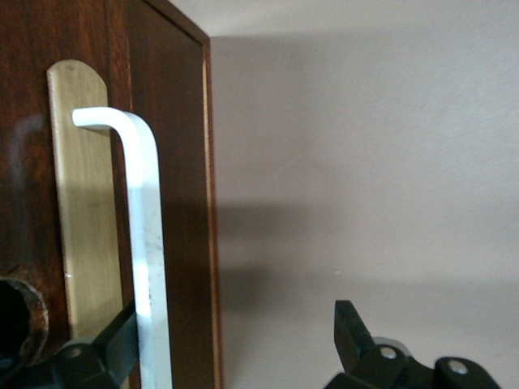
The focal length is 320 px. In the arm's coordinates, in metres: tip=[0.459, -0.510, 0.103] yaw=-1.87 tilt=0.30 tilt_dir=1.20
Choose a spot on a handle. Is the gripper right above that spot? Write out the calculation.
Handle: at (141, 161)
Spot straight below the gripper: (288, 260)
Offset right in the picture ≈ -0.024 m
Offset up in the picture ≈ 0.080 m
Picture right, in the arm's axes = (cos(yaw), sin(yaw)) = (cos(-1.87), sin(-1.87)) = (-0.295, -0.956)
Picture up, in the arm's axes = (-sin(yaw), cos(yaw)) = (0.956, -0.295)
Move = offset right * picture right + offset up * picture up = -0.024 * (-0.295, -0.956) + 0.080 * (0.956, -0.295) = (0.084, -0.001) m
Goal = tip + move = (0.459, -0.510) + (0.084, -0.001) = (0.543, -0.511) m
Distance to move = sqrt(0.084^2 + (-0.001)^2) = 0.084 m
Lined up (within 0.02 m)? 0.084 >= 0.02, so no
